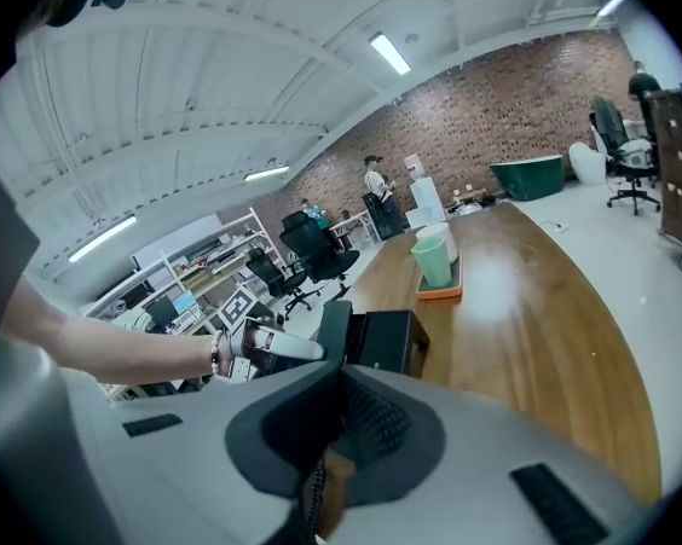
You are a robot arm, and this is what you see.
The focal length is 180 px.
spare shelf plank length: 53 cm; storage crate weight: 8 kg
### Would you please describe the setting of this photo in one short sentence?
It is a bright indoor workspace with a brick-patterned wall, a white ceiling and office chairs.

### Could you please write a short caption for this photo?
A gripper's wide-angle view of a wooden table with cups on it, in a room where people are busy in the background.

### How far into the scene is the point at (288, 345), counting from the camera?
about 0.23 meters

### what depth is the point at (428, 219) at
about 2.97 meters

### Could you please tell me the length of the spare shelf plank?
53 cm

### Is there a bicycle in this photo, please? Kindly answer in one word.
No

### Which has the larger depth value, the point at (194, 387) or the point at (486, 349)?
the point at (194, 387)

